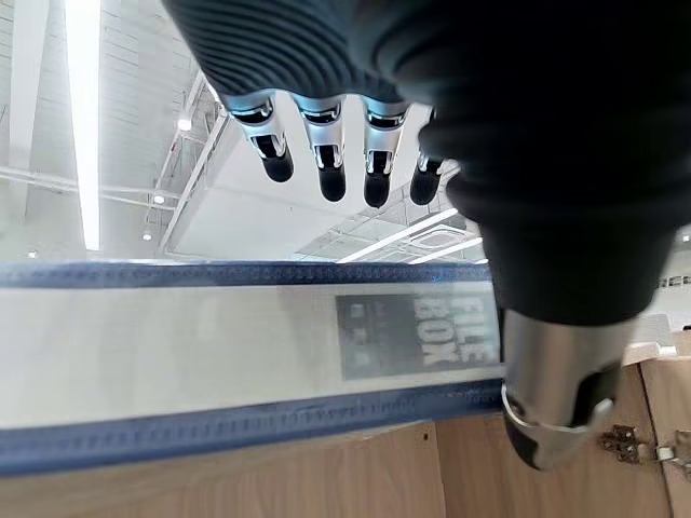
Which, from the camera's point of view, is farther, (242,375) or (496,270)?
(242,375)

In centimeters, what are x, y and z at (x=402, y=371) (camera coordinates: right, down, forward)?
(1.5, 2.8, 10.1)

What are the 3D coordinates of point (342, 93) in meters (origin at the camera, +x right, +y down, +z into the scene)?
(-0.003, -0.050, 0.092)

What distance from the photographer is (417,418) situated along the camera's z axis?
96 millimetres

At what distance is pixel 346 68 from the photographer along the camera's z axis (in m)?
0.078

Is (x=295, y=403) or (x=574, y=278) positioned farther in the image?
(x=295, y=403)

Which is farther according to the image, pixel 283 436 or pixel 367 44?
pixel 283 436

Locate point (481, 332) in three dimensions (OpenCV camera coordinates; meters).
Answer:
(0.040, 0.017, 0.106)

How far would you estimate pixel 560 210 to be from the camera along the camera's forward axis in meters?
0.049

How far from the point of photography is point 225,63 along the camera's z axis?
0.072 meters

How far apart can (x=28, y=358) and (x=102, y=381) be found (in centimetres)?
1.7

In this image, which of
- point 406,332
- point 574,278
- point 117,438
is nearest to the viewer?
point 574,278

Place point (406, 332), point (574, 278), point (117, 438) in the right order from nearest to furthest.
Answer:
point (574, 278)
point (117, 438)
point (406, 332)

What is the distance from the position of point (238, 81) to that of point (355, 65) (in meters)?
0.029

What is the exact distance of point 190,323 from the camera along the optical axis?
0.095 metres

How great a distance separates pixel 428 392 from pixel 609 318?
54mm

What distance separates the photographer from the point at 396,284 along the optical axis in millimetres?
109

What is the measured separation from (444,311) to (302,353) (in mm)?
47

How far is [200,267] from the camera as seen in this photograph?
98 mm

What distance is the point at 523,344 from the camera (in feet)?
0.209

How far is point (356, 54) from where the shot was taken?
6.1 cm

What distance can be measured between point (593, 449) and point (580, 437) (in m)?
0.474
